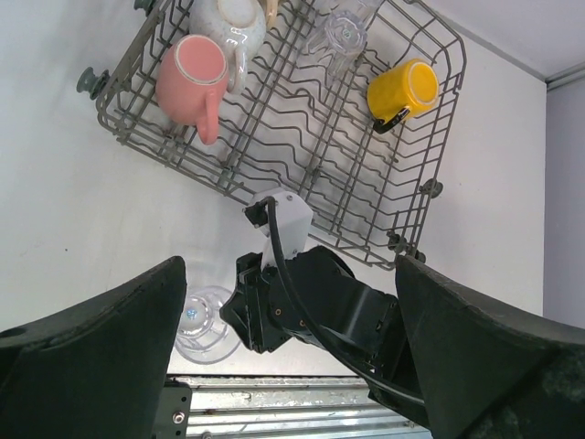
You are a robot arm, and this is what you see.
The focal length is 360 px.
After a quarter turn clockwise of the image, which of the yellow mug at <405, 91> or the speckled white mug at <234, 23> lies closer to the left edge?
(A) the speckled white mug
(B) the yellow mug
B
For someone standing behind the camera and facing the same way, is the yellow mug at <405, 91> to their right or left of the pink cup?
(A) right
(B) left
A
If something is placed just right of the yellow mug at <405, 91> in the picture, is it on the side of the yellow mug at <405, 91> that faces the speckled white mug at <234, 23>?
(A) yes
(B) no
B
If someone viewed this photo upside down, would the speckled white mug at <234, 23> look higher than the yellow mug at <405, 91> to them?
(A) yes
(B) no
B
